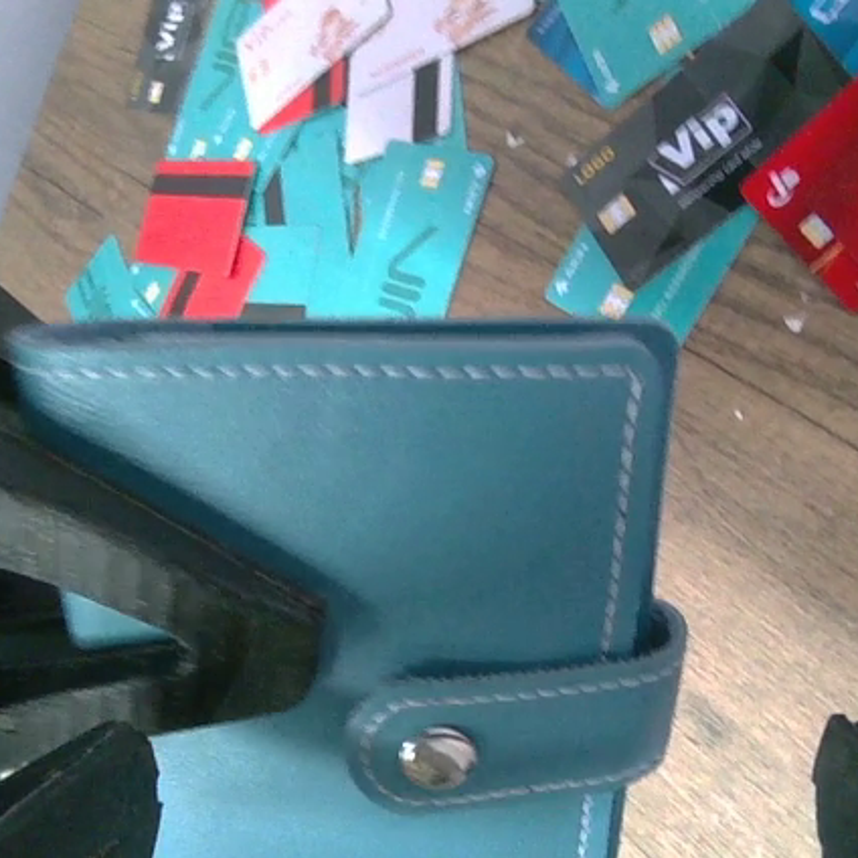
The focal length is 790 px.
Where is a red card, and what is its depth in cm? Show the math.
Location: (199, 201)
Opposite edges: (182, 269), (206, 160)
Size in pixels = √((206 − 182)² + (269 − 160)²) = 112 px
True size ≈ 5.5 cm
Depth = focal length × true size / size in pixels = 790 × 5.5 / 112 = 38.8 cm
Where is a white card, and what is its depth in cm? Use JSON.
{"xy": [298, 39], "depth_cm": 35.7}
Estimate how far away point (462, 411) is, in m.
0.089
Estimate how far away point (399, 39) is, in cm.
32.2
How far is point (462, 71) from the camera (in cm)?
30.5
